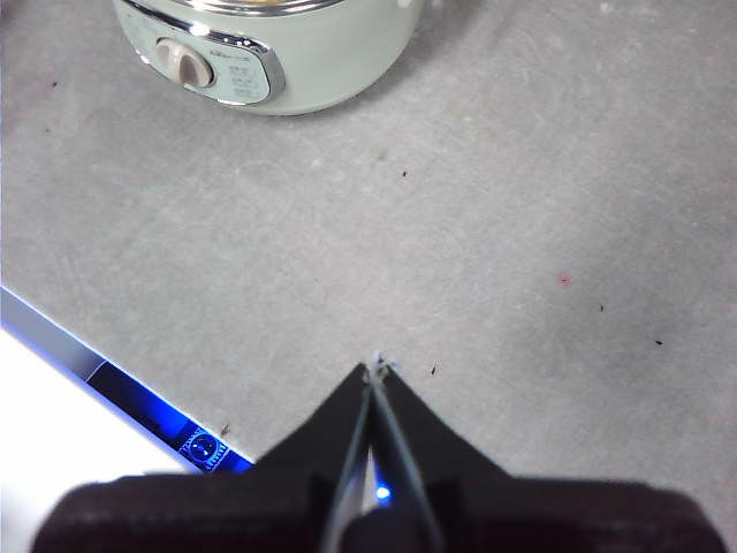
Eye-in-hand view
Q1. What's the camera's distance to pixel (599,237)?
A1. Pixel (599,237) sits about 43.9 cm away.

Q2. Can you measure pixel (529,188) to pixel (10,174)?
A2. roughly 42.4 cm

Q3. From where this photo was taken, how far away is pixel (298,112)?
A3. 42.0 cm or so.

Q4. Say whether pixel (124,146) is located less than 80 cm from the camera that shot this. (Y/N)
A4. Y

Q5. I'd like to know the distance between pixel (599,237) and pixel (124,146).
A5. Roughly 40.1 cm in a straight line.

